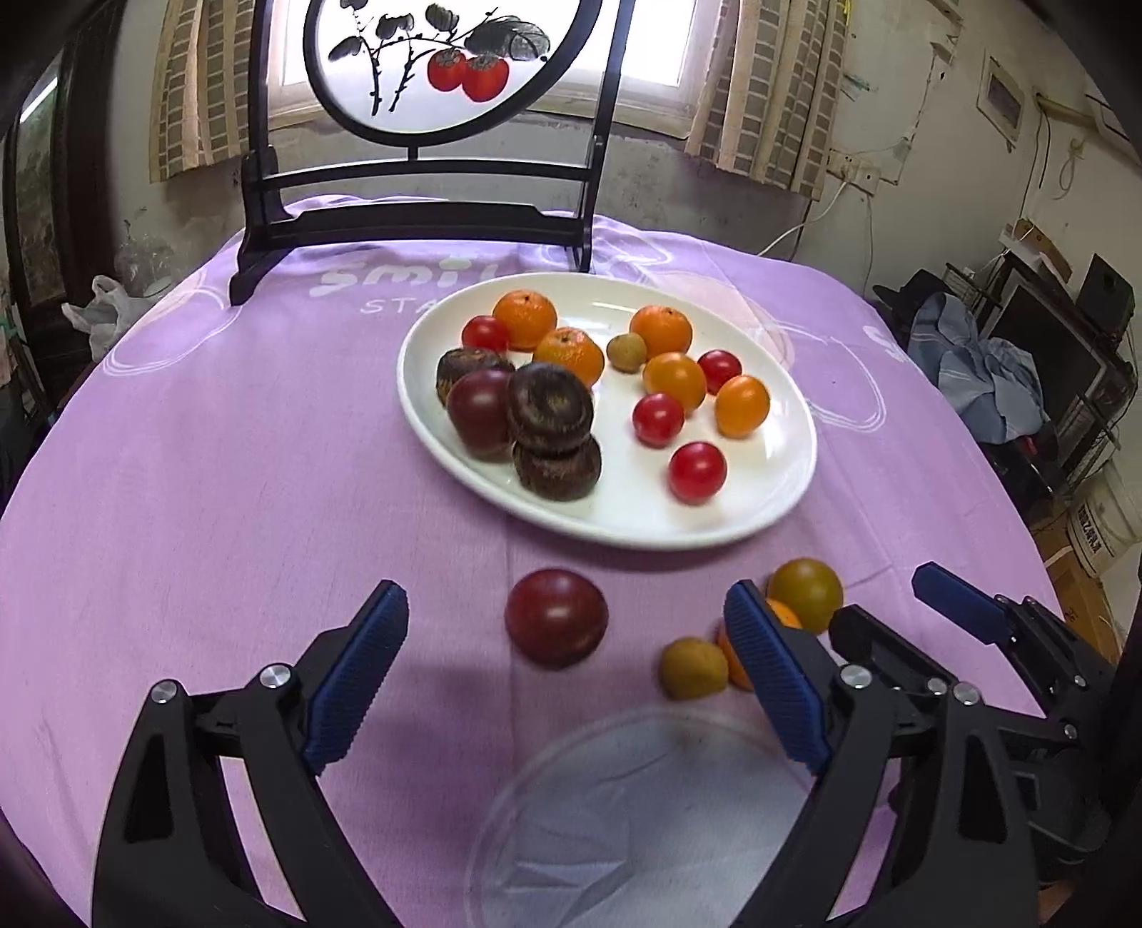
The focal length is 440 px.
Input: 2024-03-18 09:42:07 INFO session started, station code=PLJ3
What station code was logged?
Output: PLJ3
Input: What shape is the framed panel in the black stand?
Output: Round or oval
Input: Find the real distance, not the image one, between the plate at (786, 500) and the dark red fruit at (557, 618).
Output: 4.9 inches
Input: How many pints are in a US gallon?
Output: Eight pints
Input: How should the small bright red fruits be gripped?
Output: Grip them gently, since they could squash or roll away.
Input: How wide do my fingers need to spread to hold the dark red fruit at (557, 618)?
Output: 1.5 inches
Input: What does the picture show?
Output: Two black grippers with blue finger pads are over a table with a purple cloth, where round fruits and dark brown items sit on and near a white plate.
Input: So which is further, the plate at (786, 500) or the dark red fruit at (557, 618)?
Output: The plate
